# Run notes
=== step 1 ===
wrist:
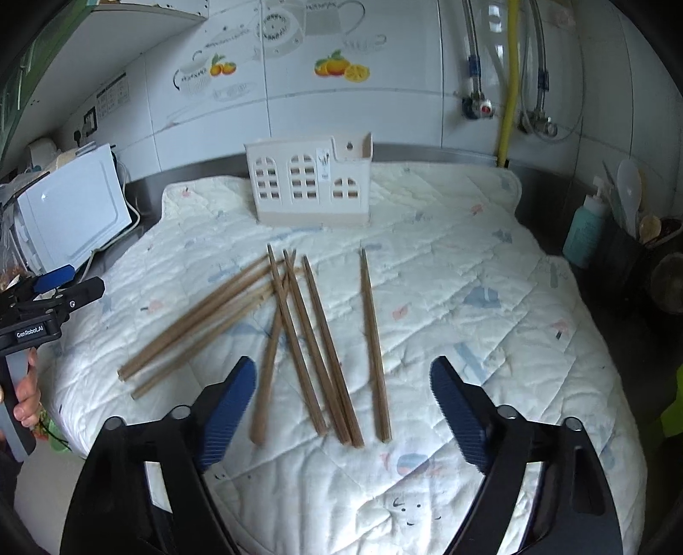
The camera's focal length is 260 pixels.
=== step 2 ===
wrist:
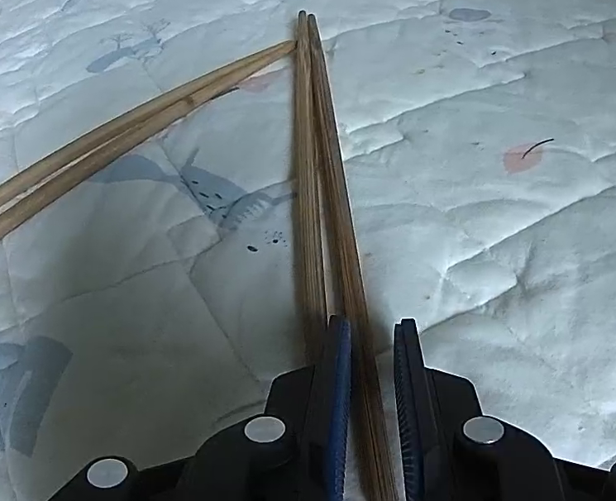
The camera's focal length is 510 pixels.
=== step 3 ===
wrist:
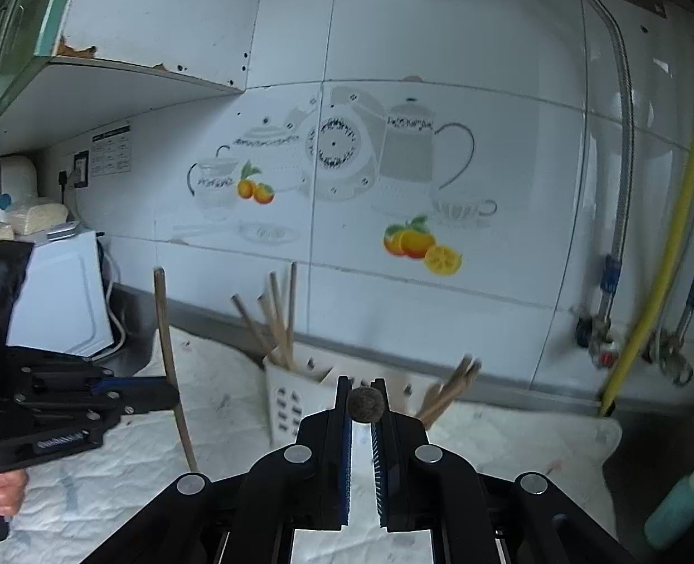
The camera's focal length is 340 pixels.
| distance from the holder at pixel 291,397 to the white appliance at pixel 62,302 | 479 millimeters |
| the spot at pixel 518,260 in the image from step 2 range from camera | 145 millimeters |
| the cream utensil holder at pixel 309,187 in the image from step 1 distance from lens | 367 millimeters |
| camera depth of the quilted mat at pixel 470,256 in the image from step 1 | 320 millimeters |
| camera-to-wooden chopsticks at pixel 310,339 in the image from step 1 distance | 219 millimeters |
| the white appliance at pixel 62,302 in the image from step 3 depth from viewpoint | 467 millimeters |
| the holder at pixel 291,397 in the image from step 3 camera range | 365 millimeters |
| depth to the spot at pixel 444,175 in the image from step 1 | 415 millimeters |
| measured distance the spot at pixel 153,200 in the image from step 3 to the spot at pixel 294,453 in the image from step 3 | 613 millimeters |
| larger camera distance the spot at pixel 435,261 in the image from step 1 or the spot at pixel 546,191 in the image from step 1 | the spot at pixel 546,191 in the image from step 1 |
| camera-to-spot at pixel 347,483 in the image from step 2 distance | 112 millimeters |
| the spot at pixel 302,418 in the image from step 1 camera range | 171 millimeters |
